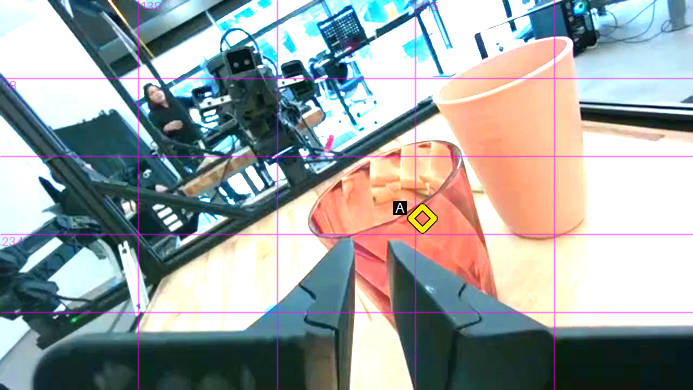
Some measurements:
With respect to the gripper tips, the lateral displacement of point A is 2.3cm to the right.
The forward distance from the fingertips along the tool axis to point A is 4.5cm.
